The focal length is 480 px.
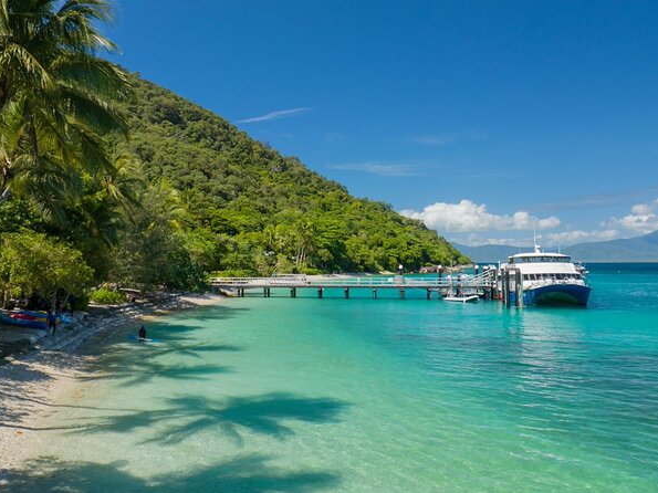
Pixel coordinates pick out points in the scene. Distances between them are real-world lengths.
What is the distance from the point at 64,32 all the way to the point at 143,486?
1140cm

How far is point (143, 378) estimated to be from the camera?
15.2 metres

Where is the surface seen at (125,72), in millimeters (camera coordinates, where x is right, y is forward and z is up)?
(-5837, 13847, 4995)

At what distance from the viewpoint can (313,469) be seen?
29.0 feet

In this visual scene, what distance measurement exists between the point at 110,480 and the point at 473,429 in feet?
24.9

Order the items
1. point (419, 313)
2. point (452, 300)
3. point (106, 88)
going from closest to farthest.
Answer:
point (106, 88) → point (419, 313) → point (452, 300)

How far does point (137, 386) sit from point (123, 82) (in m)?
8.63

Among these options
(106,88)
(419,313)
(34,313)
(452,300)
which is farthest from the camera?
(452,300)

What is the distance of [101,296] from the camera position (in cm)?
3331

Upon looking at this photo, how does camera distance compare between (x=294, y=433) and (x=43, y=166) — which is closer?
(x=294, y=433)

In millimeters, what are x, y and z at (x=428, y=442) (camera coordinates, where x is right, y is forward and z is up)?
(2109, 10239, -4160)

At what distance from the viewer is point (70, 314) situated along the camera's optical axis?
2516 centimetres

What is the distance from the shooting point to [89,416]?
11268 mm

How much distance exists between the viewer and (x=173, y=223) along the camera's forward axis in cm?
4537

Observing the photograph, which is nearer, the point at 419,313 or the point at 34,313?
the point at 34,313

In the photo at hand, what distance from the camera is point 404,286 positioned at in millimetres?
52455

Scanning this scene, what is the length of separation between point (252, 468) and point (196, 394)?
5328mm

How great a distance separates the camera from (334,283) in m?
54.6

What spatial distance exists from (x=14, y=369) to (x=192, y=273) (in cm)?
3310

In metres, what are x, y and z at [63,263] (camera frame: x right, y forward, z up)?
(-10.14, 18.43, -0.66)

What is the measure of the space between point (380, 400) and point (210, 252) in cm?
5060

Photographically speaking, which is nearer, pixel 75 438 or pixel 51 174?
pixel 75 438

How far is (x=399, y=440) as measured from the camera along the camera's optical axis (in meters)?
10.3
